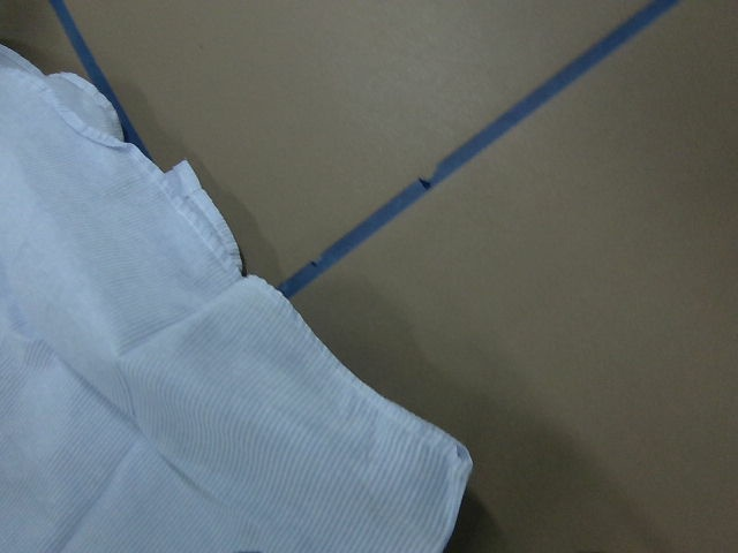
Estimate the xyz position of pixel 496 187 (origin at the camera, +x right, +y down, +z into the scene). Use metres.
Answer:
(0.063, -0.044, 0.269)

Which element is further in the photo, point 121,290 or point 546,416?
point 121,290

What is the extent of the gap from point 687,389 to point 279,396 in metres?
0.174

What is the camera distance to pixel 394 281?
0.270m

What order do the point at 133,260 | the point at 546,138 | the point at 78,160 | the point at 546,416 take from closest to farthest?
the point at 546,416 → the point at 546,138 → the point at 133,260 → the point at 78,160

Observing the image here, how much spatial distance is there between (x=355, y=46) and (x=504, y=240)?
15.2 cm

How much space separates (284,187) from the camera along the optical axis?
0.304m

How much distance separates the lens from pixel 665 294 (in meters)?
0.232

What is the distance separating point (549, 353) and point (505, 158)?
0.100 m

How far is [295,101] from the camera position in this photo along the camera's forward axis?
12.57 inches

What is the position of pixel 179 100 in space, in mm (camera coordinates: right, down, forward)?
(-125, -114, 349)

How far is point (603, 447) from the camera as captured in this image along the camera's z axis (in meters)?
0.225

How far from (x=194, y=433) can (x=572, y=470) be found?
6.76 inches

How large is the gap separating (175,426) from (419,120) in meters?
0.201

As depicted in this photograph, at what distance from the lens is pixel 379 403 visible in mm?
228

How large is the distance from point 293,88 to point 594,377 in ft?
0.762

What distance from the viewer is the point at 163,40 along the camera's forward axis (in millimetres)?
367

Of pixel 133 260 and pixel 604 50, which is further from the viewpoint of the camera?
pixel 133 260

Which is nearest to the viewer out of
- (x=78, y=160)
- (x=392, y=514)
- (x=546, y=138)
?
(x=392, y=514)

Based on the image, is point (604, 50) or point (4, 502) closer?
point (604, 50)

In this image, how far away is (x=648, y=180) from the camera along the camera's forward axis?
248 millimetres

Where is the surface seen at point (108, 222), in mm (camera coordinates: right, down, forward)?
(-151, -30, 307)

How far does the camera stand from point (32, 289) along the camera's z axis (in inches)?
11.92
